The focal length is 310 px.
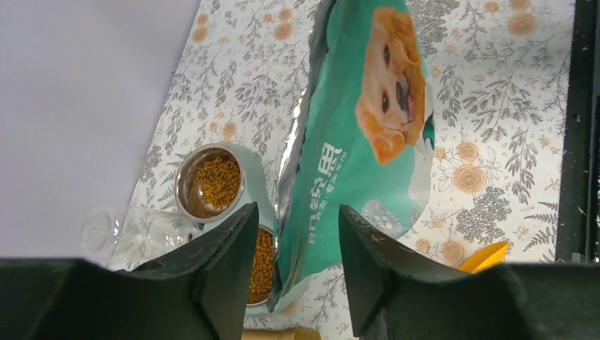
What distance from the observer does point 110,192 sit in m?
0.571

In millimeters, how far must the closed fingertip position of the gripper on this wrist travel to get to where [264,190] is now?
372

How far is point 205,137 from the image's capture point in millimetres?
594

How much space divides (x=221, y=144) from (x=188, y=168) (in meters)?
0.078

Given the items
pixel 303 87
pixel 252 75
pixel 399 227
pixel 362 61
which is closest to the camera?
pixel 362 61

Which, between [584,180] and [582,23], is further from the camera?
[582,23]

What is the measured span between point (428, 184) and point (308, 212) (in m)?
0.179

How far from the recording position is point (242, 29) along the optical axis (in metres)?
0.637

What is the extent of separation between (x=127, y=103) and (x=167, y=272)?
0.610 metres

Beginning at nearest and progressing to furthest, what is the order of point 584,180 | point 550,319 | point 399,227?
1. point 550,319
2. point 399,227
3. point 584,180

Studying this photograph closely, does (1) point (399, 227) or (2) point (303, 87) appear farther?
(2) point (303, 87)

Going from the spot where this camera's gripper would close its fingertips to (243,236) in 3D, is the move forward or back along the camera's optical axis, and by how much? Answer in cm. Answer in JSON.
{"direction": "back", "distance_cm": 3.6}

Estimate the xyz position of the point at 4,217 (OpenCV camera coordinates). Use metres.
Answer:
(-0.418, 0.062, 0.425)

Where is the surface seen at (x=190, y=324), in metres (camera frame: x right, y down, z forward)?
(-0.024, 0.032, 0.064)

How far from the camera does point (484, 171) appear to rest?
1.410ft

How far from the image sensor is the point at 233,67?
2.025 ft

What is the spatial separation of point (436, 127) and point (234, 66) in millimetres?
402

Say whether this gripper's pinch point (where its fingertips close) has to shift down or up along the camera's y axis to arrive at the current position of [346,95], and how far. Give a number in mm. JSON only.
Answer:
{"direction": "up", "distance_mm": 64}

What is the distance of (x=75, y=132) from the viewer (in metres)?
0.495

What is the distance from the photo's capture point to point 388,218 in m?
0.240

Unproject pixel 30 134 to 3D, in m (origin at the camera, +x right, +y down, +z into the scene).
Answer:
(-0.394, -0.057, 0.438)

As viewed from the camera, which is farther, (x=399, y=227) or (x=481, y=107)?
(x=481, y=107)

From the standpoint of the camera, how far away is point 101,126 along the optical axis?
1.757ft

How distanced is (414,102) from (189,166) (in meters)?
0.399

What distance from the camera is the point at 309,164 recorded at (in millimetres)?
151

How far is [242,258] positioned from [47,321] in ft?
0.269

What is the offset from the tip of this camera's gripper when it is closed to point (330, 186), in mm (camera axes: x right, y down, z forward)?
(20, -10, 38)
